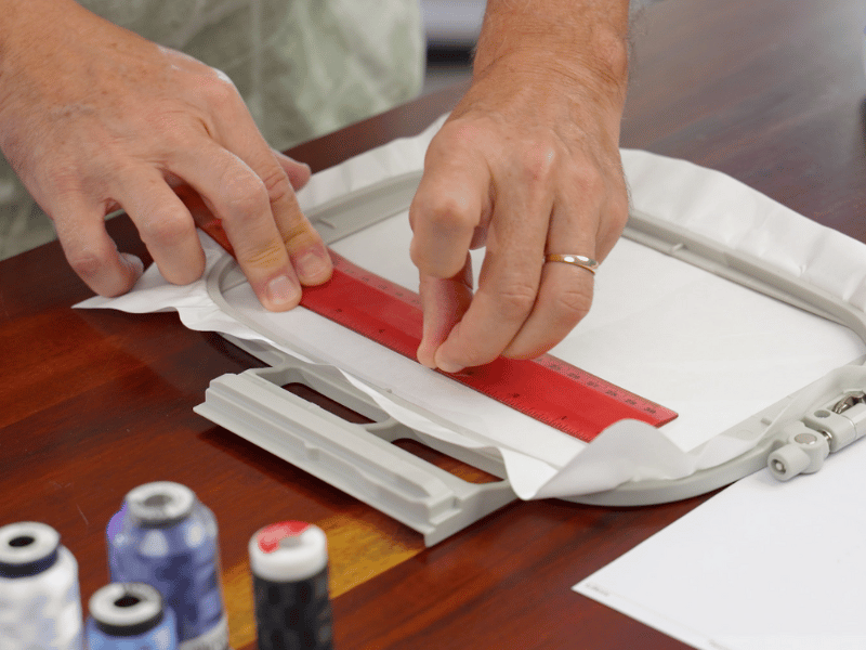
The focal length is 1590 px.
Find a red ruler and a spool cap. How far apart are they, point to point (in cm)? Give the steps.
Red ruler: pixel (497, 378), depth ~ 71.6 cm
Spool cap: pixel (288, 551), depth ~ 50.4 cm
Gap in the image plane ~ 8.9 cm
Depth gap = 71.6 - 50.4 = 21.2 cm
Straight-line distance = sqrt(gap in the image plane**2 + depth gap**2) = sqrt(8.9**2 + 21.2**2) = 23.0 cm
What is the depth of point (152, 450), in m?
0.678
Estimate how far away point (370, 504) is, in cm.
63.7
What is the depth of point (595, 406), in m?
0.689
